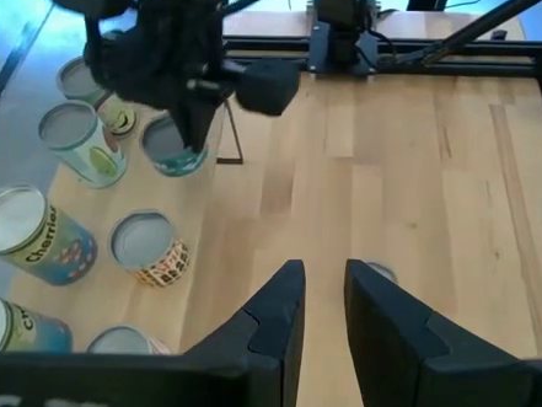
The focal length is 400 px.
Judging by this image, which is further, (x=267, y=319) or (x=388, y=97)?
(x=388, y=97)

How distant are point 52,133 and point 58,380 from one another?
1.505ft

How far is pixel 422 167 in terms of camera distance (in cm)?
63.2

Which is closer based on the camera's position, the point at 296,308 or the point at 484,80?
the point at 296,308

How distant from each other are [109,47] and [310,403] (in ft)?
1.451

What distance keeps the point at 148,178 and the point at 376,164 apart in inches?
14.07

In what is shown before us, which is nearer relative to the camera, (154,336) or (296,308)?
(296,308)

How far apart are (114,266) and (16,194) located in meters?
0.118

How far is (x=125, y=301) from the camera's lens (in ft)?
1.367

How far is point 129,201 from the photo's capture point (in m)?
0.477

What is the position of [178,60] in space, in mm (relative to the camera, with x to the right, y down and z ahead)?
(-69, -107, 302)

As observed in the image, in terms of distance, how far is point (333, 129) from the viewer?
684mm

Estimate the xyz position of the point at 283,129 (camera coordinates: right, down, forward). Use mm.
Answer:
(22, -128, 694)

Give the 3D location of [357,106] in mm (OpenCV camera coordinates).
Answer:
(154, -173, 705)

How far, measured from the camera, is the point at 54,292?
0.429m

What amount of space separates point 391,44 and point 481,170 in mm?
290

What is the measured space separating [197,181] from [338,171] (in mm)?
256

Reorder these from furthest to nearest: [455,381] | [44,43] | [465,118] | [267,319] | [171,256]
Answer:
[44,43]
[465,118]
[171,256]
[267,319]
[455,381]

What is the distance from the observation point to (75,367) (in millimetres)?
35

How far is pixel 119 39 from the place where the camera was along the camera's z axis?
1.025ft

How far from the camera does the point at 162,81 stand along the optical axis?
30.6 centimetres

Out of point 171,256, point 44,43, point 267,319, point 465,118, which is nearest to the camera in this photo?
point 267,319

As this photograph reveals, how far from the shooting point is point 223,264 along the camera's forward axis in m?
0.584
